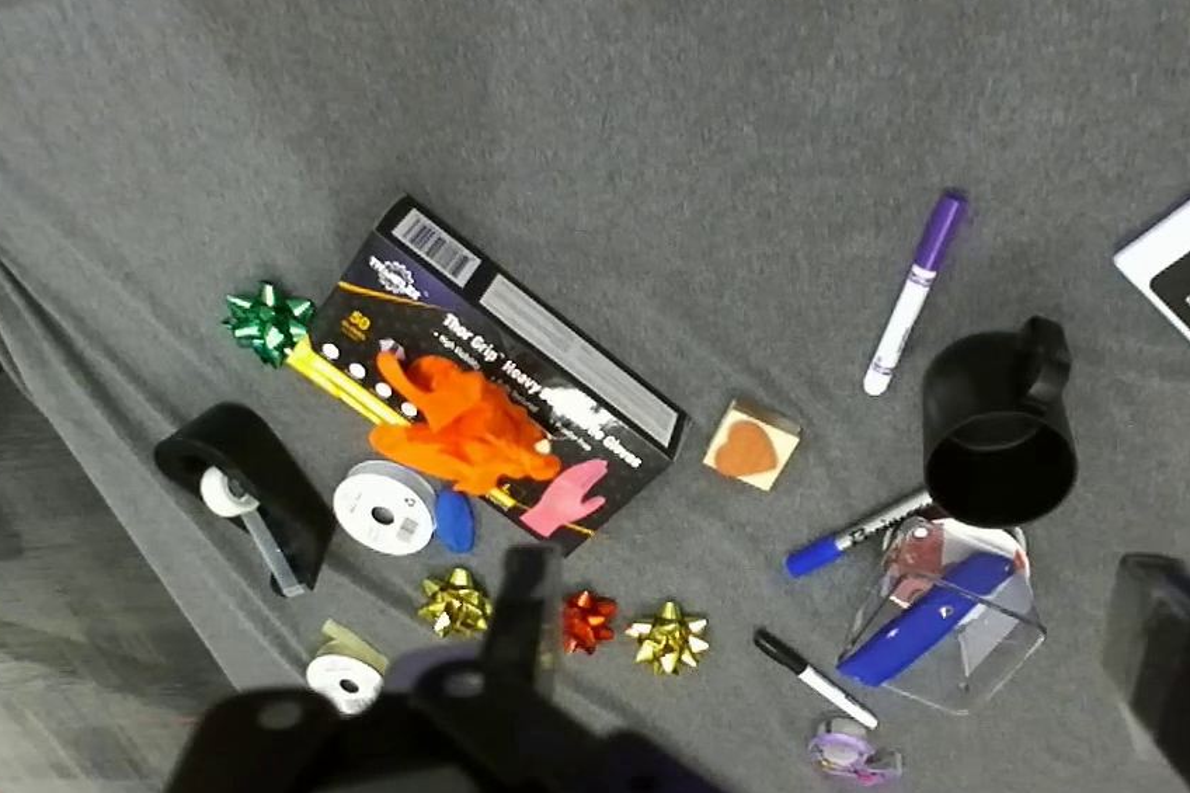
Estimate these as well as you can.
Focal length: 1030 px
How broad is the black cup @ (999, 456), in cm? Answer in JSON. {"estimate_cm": 7.9}
